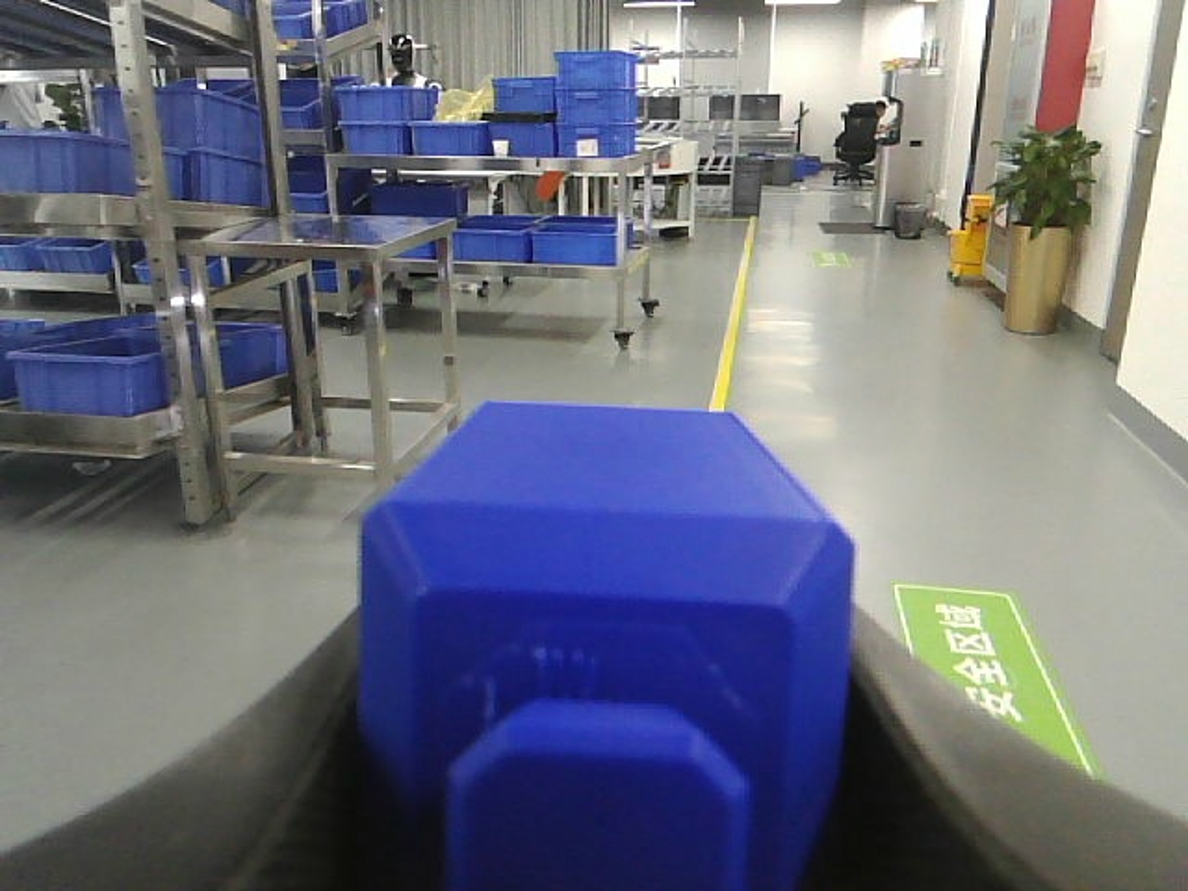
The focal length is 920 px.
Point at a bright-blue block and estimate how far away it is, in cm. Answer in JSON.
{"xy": [606, 633], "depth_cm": 7.6}
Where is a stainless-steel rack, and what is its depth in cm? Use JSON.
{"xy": [164, 281], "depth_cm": 227.4}
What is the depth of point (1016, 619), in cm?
209.3
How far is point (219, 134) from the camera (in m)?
2.635
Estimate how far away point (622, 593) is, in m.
0.075
